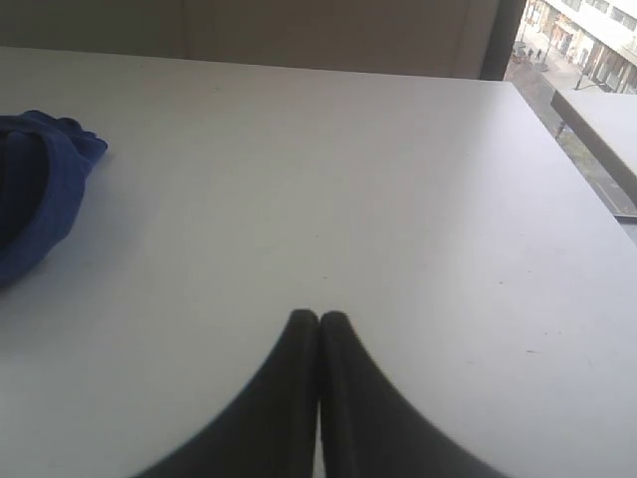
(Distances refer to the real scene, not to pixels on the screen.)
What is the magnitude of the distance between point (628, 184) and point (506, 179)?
0.180 meters

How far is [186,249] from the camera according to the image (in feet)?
1.245

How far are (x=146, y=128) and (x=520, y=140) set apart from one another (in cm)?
42.0

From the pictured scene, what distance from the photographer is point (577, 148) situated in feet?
2.205

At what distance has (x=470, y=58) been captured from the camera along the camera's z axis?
3.806 ft

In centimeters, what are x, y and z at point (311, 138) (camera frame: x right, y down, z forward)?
(-0.7, -8.7, 53.9)

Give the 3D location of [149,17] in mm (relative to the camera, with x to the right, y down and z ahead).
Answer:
(-325, -391, 963)

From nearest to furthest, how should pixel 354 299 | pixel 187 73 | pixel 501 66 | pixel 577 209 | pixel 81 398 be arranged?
pixel 81 398, pixel 354 299, pixel 577 209, pixel 187 73, pixel 501 66

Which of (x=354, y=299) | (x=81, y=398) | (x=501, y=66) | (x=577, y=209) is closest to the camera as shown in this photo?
(x=81, y=398)

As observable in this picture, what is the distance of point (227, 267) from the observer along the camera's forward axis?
1.203 feet

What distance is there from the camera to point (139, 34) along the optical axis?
3.216ft

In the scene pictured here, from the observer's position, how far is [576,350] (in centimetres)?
32.9

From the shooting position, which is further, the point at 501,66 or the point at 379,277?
the point at 501,66

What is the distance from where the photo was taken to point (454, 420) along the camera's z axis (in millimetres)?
281

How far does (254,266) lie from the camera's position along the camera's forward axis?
0.370 m

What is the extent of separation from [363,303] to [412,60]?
899 mm

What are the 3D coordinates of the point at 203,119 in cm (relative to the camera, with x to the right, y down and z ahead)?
(-12.8, -11.1, 55.4)

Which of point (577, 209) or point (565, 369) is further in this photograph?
point (577, 209)

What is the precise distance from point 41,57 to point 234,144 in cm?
35.2

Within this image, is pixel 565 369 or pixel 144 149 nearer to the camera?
pixel 565 369

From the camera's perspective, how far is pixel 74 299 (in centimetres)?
33.2

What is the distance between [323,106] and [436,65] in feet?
2.097

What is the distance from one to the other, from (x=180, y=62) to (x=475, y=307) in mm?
535
